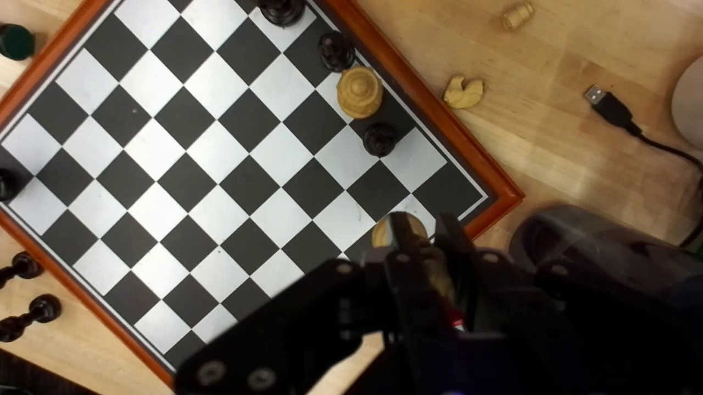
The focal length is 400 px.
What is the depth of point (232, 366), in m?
0.08
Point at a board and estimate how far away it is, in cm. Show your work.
Location: (217, 148)
Endpoints: (80, 298), (380, 33)
Size in pixels = sqrt((380 - 80)^2 + (298 - 33)^2) = 400 px
Physical size: about 36.5 cm
Depth = focal length * physical size / size in pixels = 400 * 36.5 / 400 = 36.5 cm
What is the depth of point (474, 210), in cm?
34.5
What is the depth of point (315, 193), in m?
0.35
